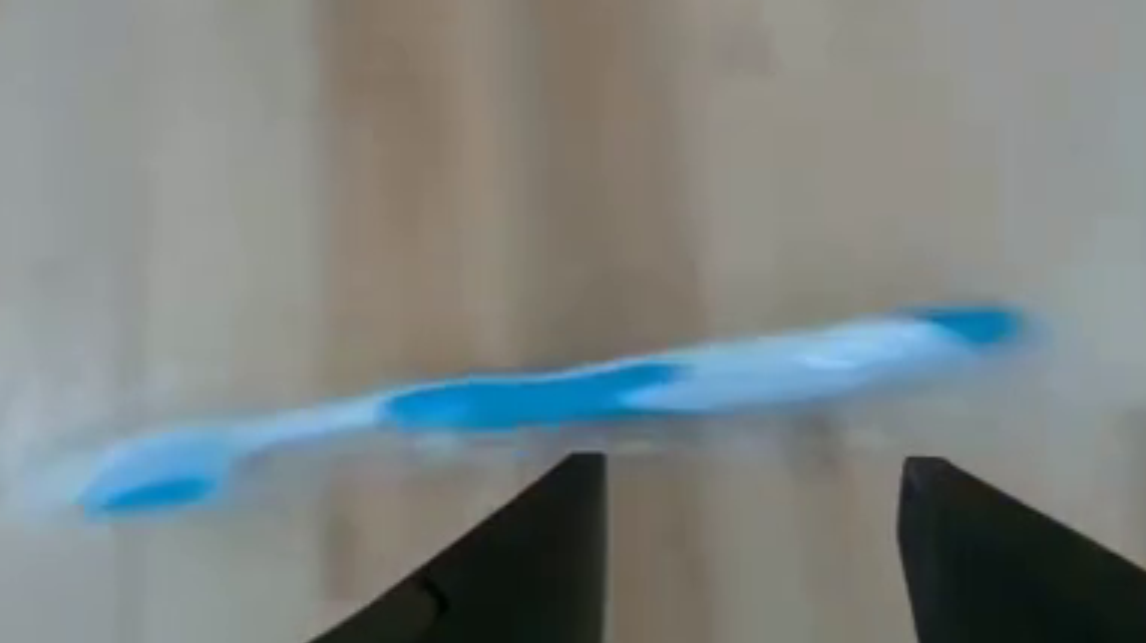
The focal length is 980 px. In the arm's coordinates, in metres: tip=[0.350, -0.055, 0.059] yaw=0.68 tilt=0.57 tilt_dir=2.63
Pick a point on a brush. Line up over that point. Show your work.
Brush: at (573, 398)
Spot straight below the gripper: (815, 492)
Error right in the picture ≈ -0.047 m
Error up in the picture ≈ 0.019 m
Picture right, in the arm's axes = (cos(yaw), sin(yaw)) = (cos(0.68), sin(0.68)) = (0.778, 0.629)
Picture up, in the arm's axes = (-sin(yaw), cos(yaw)) = (-0.629, 0.778)
Move = error right × picture right + error up × picture up = -0.047 × (0.778, 0.629) + 0.019 × (-0.629, 0.778) = (-0.049, -0.015) m
New position = tip + move = (0.350, -0.055) + (-0.049, -0.015) = (0.301, -0.070) m
Distance to move = √((-0.049)² + (-0.015)²) = 0.051 m
Lined up to begin with (within 0.02 m)? 0.051 ≥ 0.02, so no
